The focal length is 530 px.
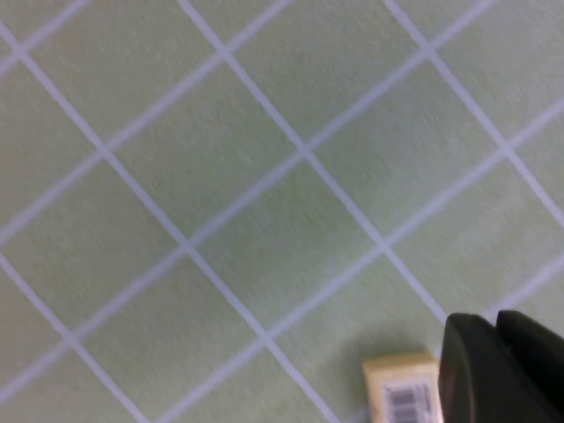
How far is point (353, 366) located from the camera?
171mm

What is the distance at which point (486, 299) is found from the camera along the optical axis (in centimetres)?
16.8

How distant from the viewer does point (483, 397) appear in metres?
0.077

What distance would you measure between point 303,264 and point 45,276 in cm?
8.1

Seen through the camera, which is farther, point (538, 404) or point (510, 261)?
point (510, 261)

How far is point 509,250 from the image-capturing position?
16.7cm

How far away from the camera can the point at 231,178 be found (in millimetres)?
166

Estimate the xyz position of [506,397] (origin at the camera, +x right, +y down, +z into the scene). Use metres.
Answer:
(0.033, 0.025, 0.077)

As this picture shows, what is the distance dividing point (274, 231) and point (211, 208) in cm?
2.1

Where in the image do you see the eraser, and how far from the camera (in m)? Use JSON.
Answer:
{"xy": [401, 391], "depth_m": 0.167}

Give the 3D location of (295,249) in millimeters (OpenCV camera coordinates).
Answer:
(5, 8, 167)

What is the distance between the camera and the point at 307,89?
0.537 feet

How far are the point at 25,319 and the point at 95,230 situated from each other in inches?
1.44

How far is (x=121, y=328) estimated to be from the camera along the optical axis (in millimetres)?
170

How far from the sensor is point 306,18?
162 millimetres

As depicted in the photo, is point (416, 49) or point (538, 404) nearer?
point (538, 404)

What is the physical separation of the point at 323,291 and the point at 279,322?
0.017m
